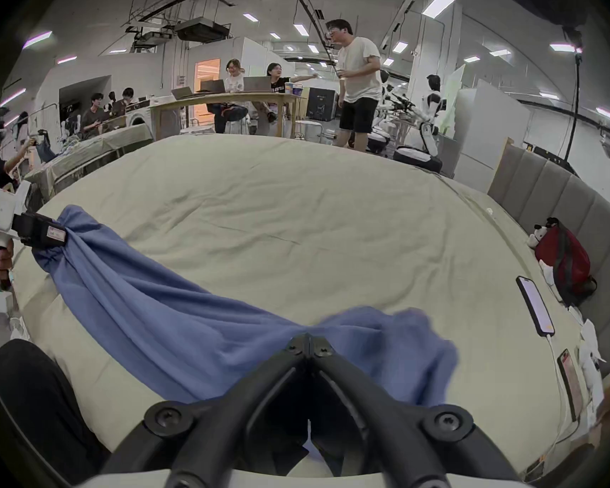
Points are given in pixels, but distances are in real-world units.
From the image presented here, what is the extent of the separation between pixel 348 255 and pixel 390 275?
6.7 cm

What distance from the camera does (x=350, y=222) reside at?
1.186 feet

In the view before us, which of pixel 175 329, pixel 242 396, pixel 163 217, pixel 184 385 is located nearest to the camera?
pixel 242 396

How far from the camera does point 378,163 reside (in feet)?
2.528

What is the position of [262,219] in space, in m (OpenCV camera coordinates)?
(-0.073, -0.042, 0.339)

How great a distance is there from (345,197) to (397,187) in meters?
0.235

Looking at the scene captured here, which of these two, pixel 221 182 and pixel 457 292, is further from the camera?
pixel 221 182

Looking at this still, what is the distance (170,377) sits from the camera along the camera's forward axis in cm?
10.7

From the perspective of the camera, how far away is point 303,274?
25.1 cm

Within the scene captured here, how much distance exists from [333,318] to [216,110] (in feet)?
9.198

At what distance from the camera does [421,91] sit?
145.64 inches

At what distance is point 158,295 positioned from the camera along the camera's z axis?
0.170 m

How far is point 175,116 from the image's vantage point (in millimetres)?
1985

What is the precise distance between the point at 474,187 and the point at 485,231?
2.894 m

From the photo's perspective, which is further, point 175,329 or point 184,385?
point 175,329

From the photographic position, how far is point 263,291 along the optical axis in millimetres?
223

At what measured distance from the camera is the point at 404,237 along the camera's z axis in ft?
1.137

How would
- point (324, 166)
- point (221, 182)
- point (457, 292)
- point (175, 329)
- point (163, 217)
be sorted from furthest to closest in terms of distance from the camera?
point (324, 166) > point (221, 182) > point (163, 217) > point (457, 292) > point (175, 329)

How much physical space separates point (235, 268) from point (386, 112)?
13.254ft

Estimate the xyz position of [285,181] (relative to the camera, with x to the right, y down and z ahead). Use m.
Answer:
(-0.048, -0.155, 0.482)

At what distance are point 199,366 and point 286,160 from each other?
0.621 metres

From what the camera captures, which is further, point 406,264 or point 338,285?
point 406,264

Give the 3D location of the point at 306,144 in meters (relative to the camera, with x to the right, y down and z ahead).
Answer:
(0.002, -0.468, 0.876)
